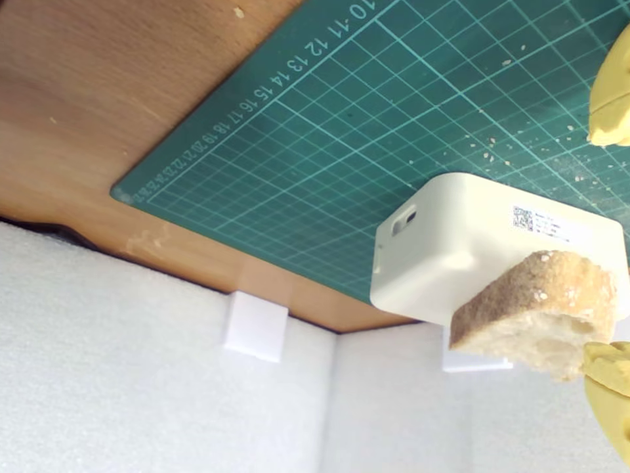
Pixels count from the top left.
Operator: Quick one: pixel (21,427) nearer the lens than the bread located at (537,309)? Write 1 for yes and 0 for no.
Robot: 0
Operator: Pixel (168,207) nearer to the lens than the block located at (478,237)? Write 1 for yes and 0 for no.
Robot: 0
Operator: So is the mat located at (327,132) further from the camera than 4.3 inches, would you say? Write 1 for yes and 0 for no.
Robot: 1
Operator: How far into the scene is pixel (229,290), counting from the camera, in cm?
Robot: 55.8 centimeters.
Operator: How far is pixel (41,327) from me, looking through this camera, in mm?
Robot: 447 millimeters.
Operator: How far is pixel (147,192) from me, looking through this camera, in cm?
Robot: 37.1 centimeters.
